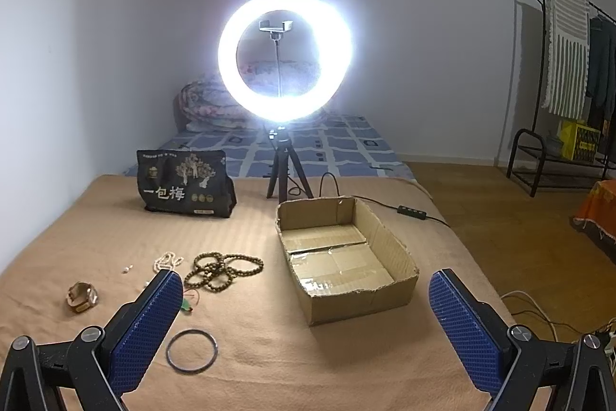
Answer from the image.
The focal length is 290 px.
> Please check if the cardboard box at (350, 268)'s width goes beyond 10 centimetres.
yes
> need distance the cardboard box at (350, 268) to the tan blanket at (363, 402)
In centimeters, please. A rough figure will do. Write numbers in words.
twenty-four centimetres
